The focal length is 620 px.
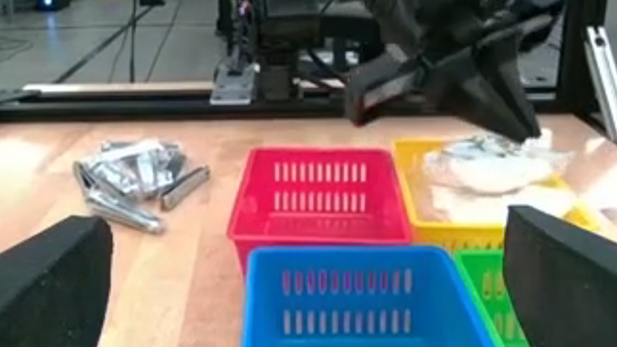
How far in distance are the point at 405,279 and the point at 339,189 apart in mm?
170

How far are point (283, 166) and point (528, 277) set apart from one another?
44.1cm

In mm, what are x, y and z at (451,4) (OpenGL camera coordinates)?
(101, 121, -443)

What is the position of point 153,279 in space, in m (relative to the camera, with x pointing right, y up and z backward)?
(-0.117, -0.079, -0.462)

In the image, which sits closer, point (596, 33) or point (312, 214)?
point (312, 214)

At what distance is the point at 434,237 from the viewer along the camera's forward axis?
416 mm

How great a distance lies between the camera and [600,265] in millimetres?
86

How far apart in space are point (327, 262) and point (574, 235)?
0.294 metres

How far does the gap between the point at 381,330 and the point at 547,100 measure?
19.73 inches

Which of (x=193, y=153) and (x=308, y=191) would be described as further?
(x=193, y=153)

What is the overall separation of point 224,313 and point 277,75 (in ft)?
1.375

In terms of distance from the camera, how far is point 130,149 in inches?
24.13

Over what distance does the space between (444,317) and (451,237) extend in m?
0.065

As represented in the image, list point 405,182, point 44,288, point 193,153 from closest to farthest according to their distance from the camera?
point 44,288 < point 405,182 < point 193,153

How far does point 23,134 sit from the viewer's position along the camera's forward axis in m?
0.729

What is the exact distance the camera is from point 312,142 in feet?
2.367

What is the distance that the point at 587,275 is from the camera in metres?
0.088

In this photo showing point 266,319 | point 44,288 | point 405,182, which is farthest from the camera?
point 405,182

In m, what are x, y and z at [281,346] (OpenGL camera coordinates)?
(-0.018, -0.107, -0.398)

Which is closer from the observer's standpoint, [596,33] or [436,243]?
[436,243]

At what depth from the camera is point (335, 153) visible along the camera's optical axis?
1.743 ft

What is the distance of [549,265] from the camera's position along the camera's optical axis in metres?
0.097

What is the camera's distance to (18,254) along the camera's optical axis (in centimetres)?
8.2
